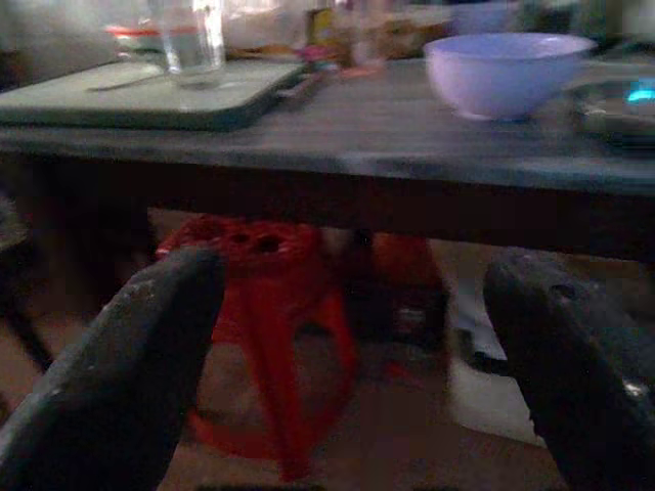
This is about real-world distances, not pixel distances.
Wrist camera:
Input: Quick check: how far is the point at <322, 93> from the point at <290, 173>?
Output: about 16.7 centimetres
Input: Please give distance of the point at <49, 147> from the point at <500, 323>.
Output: about 43.8 centimetres
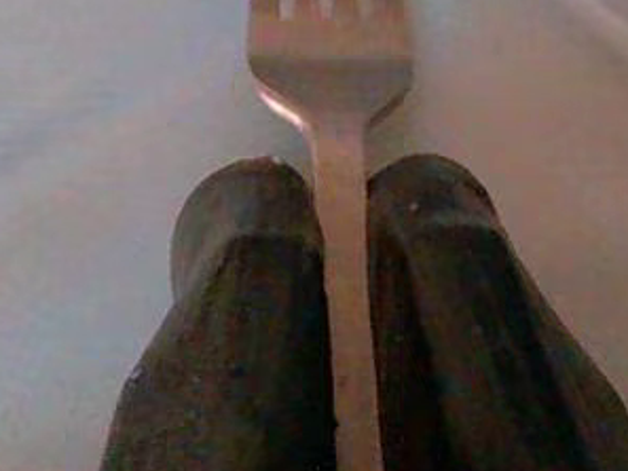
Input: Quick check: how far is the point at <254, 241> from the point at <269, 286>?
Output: about 0.6 centimetres
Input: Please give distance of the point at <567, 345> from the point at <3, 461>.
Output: about 6.5 centimetres
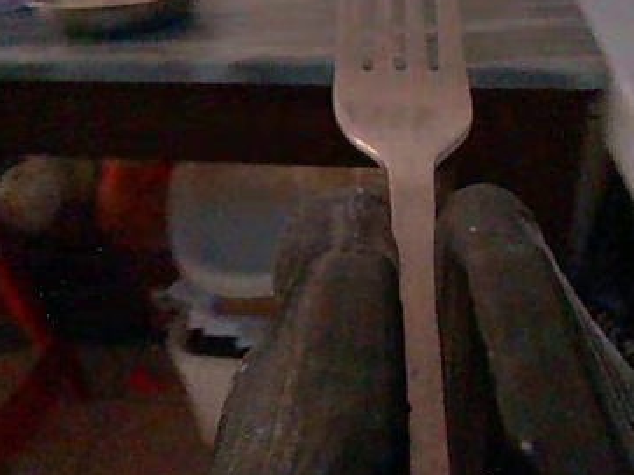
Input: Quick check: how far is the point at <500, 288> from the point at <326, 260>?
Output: about 1.8 centimetres
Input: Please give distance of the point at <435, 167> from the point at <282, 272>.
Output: about 3.3 centimetres
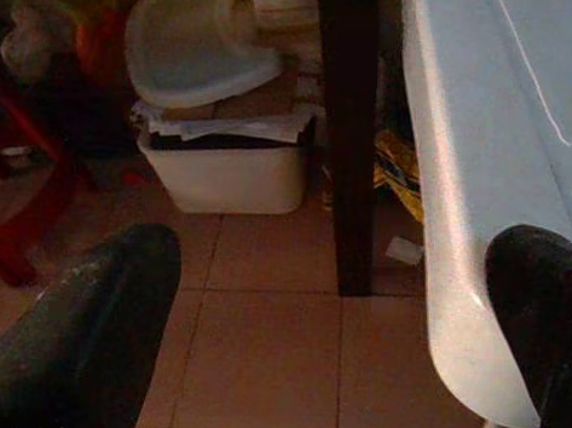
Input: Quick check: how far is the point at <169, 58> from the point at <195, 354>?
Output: about 57.1 centimetres
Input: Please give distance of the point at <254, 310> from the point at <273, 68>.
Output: about 45.8 centimetres
